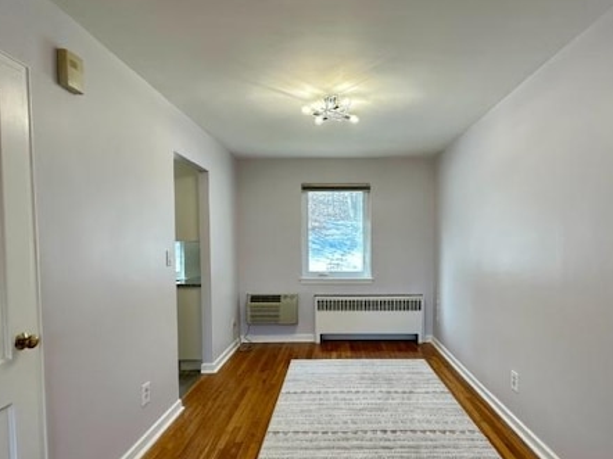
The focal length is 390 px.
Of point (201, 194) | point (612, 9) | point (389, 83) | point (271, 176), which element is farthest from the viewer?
point (271, 176)

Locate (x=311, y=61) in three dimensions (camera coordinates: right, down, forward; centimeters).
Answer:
(4, -92, 227)

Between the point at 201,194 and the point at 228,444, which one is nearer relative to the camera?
the point at 228,444

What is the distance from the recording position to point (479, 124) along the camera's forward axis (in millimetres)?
3286

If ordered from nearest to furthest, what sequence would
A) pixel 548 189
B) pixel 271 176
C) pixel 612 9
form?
pixel 612 9
pixel 548 189
pixel 271 176

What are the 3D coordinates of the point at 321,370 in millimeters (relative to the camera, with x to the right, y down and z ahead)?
(149, 1385, 3724)

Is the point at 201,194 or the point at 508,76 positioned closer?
the point at 508,76

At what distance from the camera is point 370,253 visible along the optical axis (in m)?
4.92

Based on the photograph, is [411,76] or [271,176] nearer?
[411,76]

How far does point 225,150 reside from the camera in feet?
14.6

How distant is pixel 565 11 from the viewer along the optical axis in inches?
67.7

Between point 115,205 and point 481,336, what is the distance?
9.29 ft

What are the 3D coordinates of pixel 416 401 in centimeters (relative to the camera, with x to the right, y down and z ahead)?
(86, 135, 292)

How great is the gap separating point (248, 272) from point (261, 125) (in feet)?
6.86

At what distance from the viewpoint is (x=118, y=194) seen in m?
2.25

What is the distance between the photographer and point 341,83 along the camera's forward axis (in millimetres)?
2578

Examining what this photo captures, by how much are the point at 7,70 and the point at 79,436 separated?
154 cm

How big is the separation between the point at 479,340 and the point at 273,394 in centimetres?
178

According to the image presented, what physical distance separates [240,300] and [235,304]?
0.21 m

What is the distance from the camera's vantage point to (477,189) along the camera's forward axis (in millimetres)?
3295

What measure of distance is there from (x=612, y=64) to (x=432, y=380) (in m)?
2.69

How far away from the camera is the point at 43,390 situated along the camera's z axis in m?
1.59

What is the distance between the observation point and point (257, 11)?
1.80 metres
